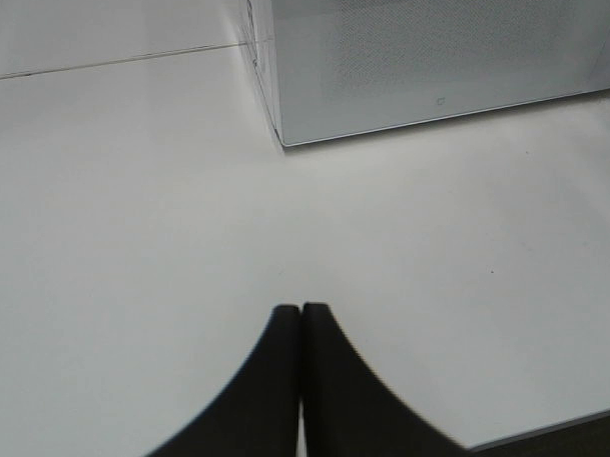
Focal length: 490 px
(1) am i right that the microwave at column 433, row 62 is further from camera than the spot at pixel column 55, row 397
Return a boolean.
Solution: true
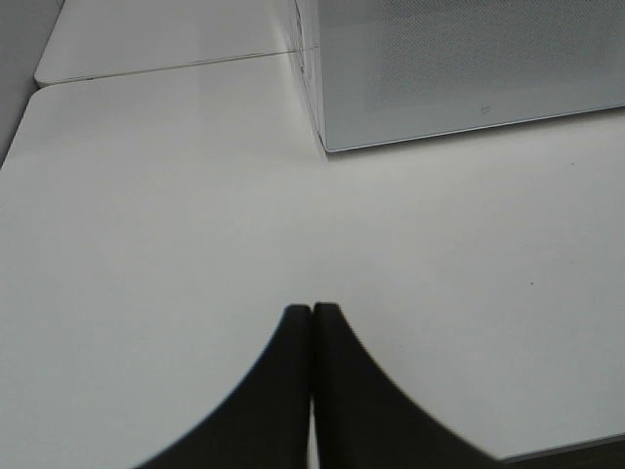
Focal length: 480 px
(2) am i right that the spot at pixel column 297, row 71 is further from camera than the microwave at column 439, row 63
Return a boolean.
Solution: true
